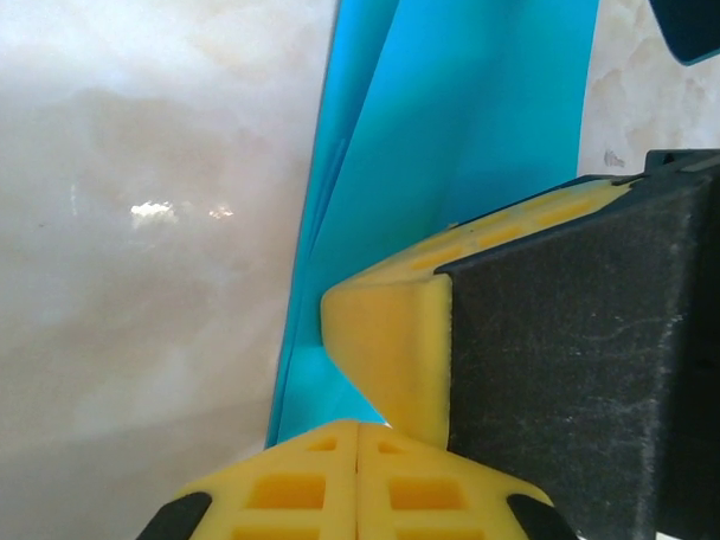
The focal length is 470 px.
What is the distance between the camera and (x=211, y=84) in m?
0.087

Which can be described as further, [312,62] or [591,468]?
[312,62]

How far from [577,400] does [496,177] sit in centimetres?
8.0

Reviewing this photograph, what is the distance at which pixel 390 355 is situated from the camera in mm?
84

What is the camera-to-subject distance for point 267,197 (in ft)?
0.314

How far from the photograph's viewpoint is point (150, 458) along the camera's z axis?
3.43 inches

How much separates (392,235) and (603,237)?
0.187 feet

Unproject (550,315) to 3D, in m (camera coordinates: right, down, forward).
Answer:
(0.028, 0.007, 0.068)

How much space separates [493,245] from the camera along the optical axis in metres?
0.076

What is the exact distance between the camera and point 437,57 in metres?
0.118

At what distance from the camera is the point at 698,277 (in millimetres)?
65

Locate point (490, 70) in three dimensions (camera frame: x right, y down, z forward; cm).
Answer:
(3.6, -5.5, 12.9)

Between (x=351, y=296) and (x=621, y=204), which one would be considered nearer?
(x=621, y=204)

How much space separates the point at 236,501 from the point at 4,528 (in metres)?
0.045

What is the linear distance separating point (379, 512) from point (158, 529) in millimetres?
28

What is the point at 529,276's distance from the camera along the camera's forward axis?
67mm

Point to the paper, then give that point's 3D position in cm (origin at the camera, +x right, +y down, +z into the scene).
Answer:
(458, 129), at (2.6, -3.7, 12.4)
